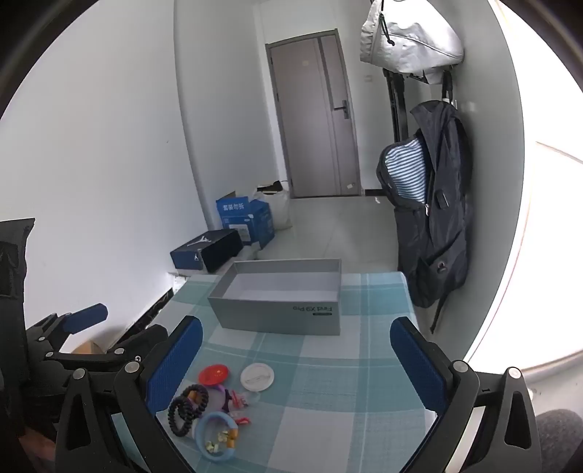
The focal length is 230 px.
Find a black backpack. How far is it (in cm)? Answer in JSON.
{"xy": [423, 173], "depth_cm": 40.6}
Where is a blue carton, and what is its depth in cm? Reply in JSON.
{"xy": [250, 217], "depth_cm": 143.5}
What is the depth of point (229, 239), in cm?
121.0
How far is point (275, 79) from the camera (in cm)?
202.1
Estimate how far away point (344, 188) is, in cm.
245.0
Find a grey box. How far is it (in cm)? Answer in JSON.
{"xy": [294, 286], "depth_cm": 37.4}
